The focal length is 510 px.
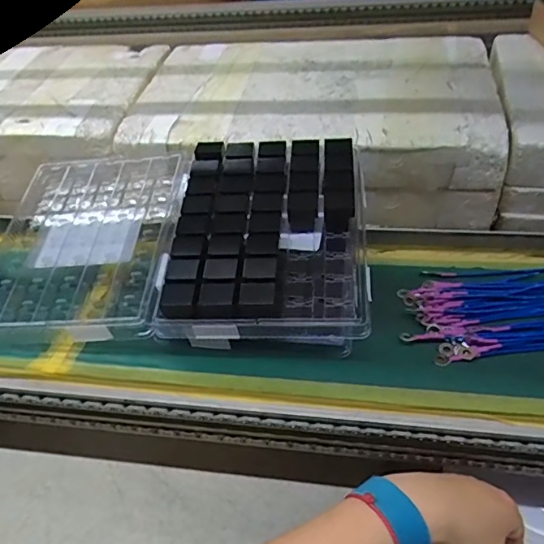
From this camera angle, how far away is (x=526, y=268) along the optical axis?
1.600 feet

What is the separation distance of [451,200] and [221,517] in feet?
1.355

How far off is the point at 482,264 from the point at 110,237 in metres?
0.362

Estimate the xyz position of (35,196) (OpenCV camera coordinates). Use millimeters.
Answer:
(-259, -82, 557)

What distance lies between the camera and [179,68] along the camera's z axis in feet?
2.422

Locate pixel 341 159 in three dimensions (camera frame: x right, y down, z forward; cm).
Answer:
(6.5, -10.5, 47.7)

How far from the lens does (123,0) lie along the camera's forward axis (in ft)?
4.039

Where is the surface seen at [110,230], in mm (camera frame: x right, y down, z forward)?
(-160, -40, 502)

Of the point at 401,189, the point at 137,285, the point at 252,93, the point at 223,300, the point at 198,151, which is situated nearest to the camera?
the point at 223,300

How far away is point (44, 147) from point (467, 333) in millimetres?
555

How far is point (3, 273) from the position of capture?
1.607 ft

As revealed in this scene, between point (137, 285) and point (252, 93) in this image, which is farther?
point (252, 93)

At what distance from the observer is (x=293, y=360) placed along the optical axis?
0.426 meters

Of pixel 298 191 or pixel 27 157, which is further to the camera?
pixel 27 157

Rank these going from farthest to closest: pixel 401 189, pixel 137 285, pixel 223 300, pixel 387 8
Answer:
pixel 387 8
pixel 401 189
pixel 137 285
pixel 223 300

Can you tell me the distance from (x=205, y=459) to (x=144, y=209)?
252mm

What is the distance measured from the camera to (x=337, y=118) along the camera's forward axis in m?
0.588

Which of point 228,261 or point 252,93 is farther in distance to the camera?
point 252,93

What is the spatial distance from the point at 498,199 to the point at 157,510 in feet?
1.593

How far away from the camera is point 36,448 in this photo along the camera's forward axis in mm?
516

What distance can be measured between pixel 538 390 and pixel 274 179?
0.919 ft

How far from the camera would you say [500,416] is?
0.368m

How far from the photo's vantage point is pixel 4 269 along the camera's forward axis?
1.606 ft
